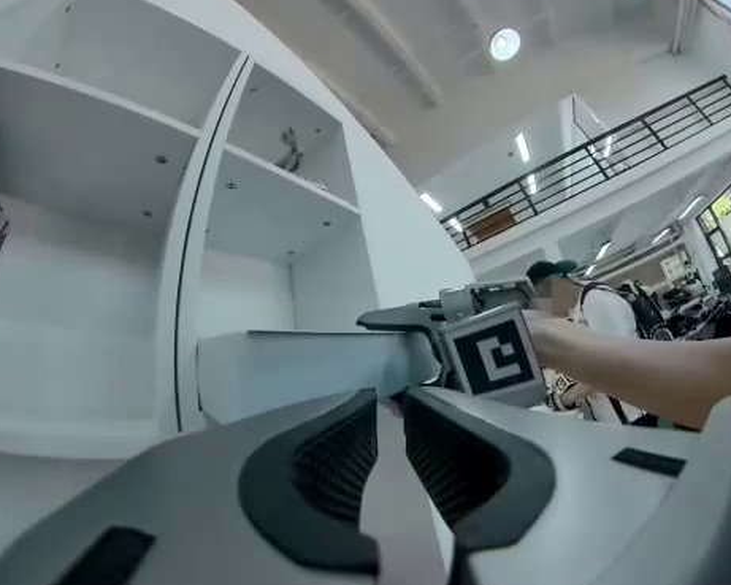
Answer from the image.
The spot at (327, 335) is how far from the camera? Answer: It's 0.18 m away.
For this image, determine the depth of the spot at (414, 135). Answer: I'd estimate 4.48 m.
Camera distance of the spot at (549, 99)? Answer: The camera is 3.20 m from the spot at (549, 99).
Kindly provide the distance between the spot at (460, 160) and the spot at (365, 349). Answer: Looks like 5.70 m.
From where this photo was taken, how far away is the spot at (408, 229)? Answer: 1.31 m from the camera.
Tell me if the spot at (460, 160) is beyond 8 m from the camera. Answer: No
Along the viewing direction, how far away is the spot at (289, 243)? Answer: The spot at (289, 243) sits about 0.49 m away.
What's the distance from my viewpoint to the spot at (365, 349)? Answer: 0.20 m, roughly.
